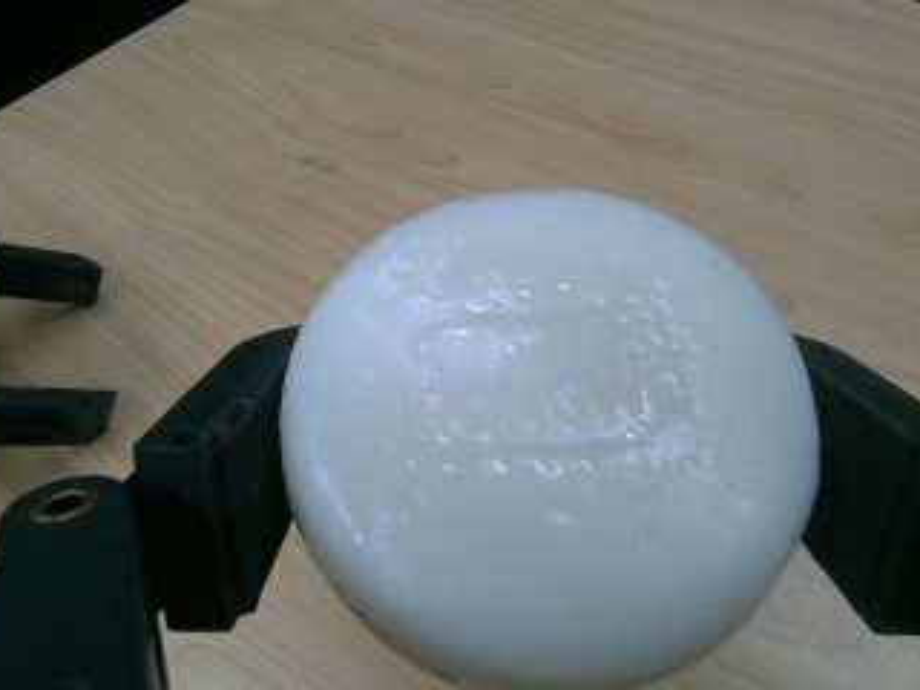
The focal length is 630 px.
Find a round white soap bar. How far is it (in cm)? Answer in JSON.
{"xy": [550, 441], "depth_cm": 6.8}
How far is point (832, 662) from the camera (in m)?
0.169
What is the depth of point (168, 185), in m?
0.329
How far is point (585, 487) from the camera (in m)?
0.067
